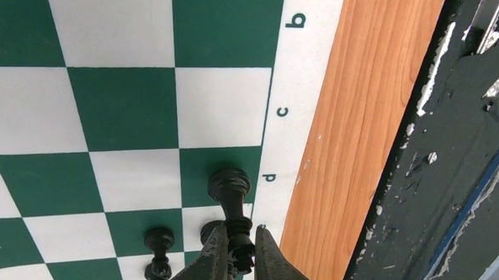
How far is the board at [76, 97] from the end effector fingertips, in cm?
Measured at the fingertips, my distance to the board is 8.1 centimetres.

Tell me how far the end effector's fingertips are from the black pawn at [230, 185]. Use cm.
Distance from the claw tips to the black pawn at [230, 185] is estimated at 2.5 centimetres.

